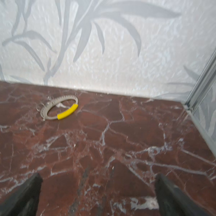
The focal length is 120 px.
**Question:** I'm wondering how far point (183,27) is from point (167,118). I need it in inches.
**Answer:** 10.3 inches or so.

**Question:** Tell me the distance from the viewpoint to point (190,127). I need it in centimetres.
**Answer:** 39.0 centimetres, roughly.

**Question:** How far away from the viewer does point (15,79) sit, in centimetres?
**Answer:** 50.6 centimetres.

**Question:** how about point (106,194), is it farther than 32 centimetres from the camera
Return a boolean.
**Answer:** False

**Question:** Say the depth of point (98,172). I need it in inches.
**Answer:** 10.0 inches or so.

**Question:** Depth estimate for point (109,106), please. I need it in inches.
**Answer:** Estimated at 16.5 inches.

